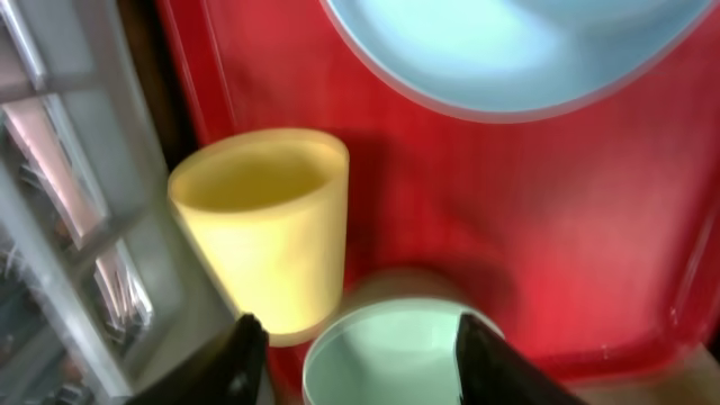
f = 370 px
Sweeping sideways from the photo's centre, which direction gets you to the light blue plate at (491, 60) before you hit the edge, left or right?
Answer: right
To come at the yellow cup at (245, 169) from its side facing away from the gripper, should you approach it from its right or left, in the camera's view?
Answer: left
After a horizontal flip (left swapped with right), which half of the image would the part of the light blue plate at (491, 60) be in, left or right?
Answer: left
